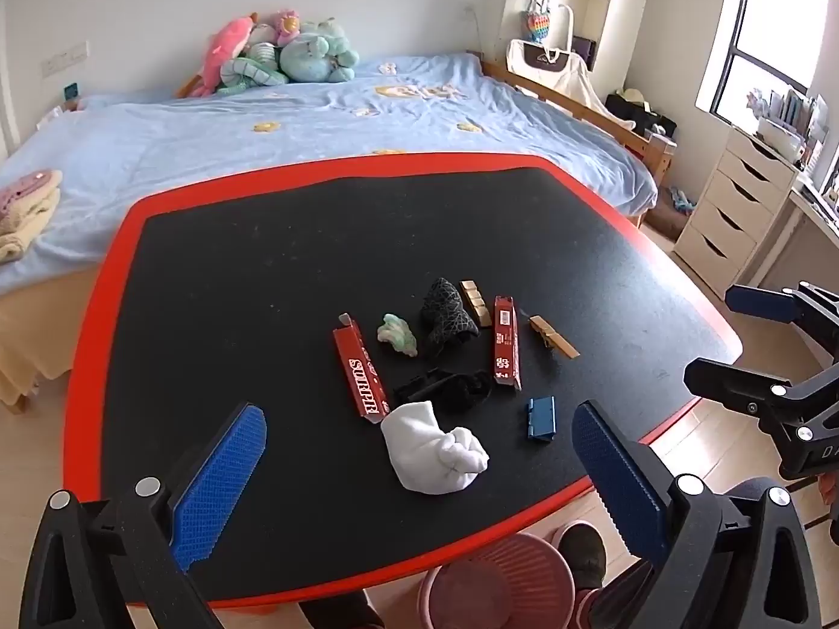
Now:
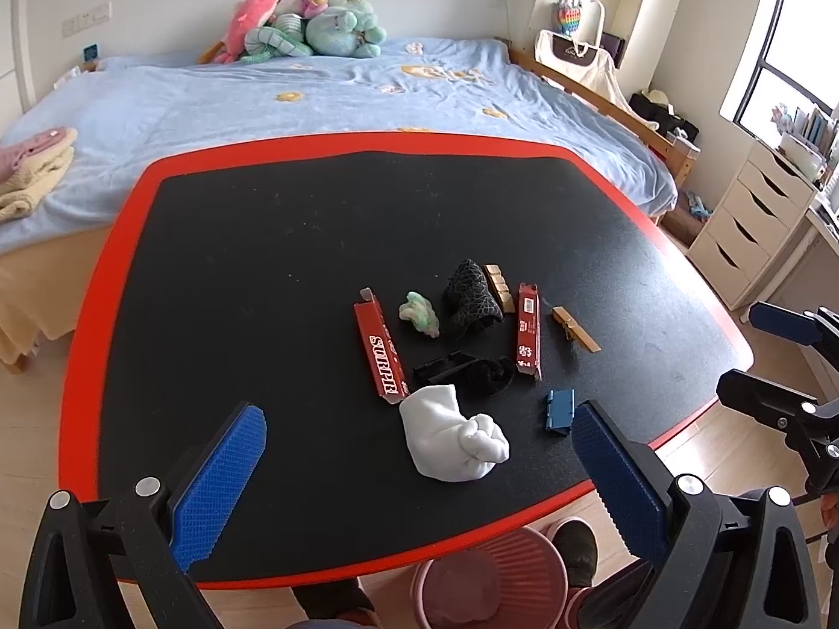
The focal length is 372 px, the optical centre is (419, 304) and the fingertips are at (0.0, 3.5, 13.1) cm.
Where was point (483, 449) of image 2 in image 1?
[460, 461]
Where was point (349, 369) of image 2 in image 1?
[331, 392]
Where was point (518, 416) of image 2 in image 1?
[499, 427]
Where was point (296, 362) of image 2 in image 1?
[281, 388]
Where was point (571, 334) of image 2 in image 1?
[549, 342]
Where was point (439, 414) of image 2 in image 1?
[418, 430]
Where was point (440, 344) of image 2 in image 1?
[420, 362]
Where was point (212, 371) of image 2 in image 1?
[203, 399]
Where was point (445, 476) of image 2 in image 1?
[428, 489]
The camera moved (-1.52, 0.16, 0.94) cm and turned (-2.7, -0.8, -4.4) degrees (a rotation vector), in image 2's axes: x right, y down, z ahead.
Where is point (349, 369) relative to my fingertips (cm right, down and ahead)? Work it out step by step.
Match in image 1: (331, 392)
Lens distortion: too large to triangulate
Depth by eye: about 25.7 cm
Right of the camera = (x - centre x) * depth / focal length = (349 - 419) * 25.7 / 372 = -4.8 cm
Down from the camera = (y - centre y) * depth / focal length = (369 - 304) * 25.7 / 372 = 4.5 cm
From the fingertips = (right, down, depth) - fingertips = (-4.8, 4.5, 25.7) - (0.0, 3.5, 13.1) = (-4.8, 1.0, 12.6) cm
Between the fingers? no
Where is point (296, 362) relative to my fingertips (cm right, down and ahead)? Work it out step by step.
Match in image 1: (281, 388)
Lens distortion: too large to triangulate
Depth by eye: about 25.2 cm
Right of the camera: about -8.7 cm
Down from the camera: about 4.1 cm
From the fingertips = (right, down, depth) - fingertips = (-8.7, 4.1, 25.2) - (0.0, 3.5, 13.1) = (-8.7, 0.6, 12.1) cm
Between the fingers? no
